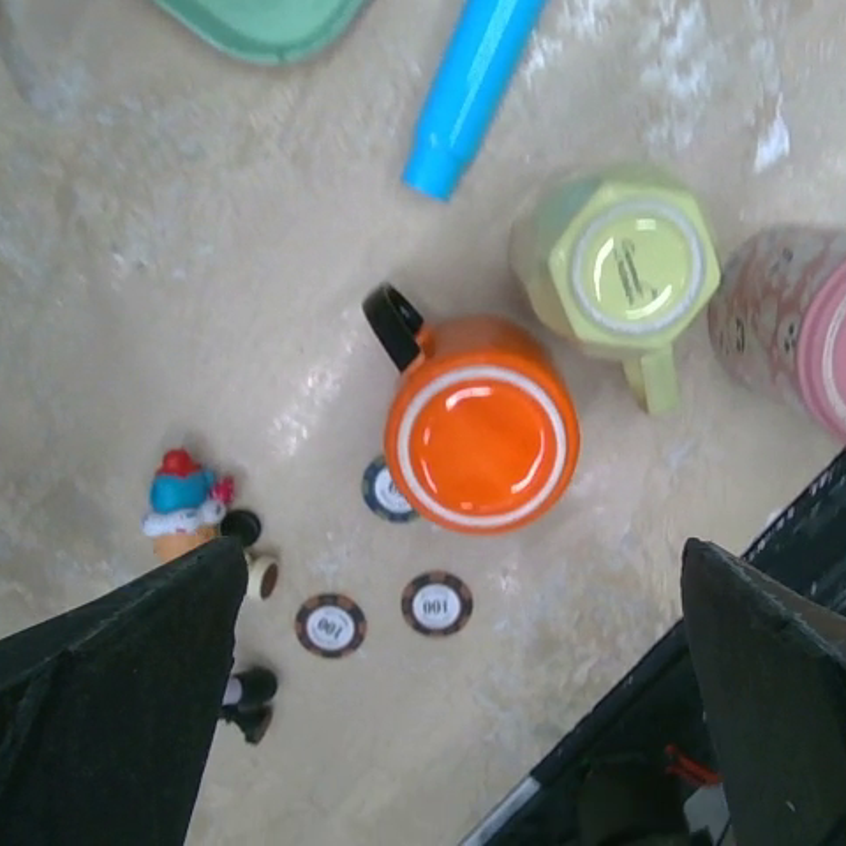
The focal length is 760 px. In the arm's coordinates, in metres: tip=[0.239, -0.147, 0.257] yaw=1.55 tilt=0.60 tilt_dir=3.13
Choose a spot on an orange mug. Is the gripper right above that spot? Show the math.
Orange mug: pixel (483, 427)
Spot straight below the gripper: (482, 392)
Offset right in the image ≈ 0.000 m
Offset up in the image ≈ -0.015 m
Image right, in the arm's axes = (cos(yaw), sin(yaw)) = (cos(1.55), sin(1.55)) = (0.021, 1.000)
Image up, in the arm's axes = (-sin(yaw), cos(yaw)) = (-1.000, 0.021)
Move = offset right · image right + offset up · image up = 0.000 · (0.021, 1.000) + (-0.015) · (-1.000, 0.021) = (0.015, 0.000) m
New position = tip + move = (0.239, -0.147) + (0.015, 0.000) = (0.254, -0.147) m
Distance to move = √(0.015² + 0.000²) = 0.015 m
Lined up (within 0.02 m)? 0.015 < 0.02, so yes
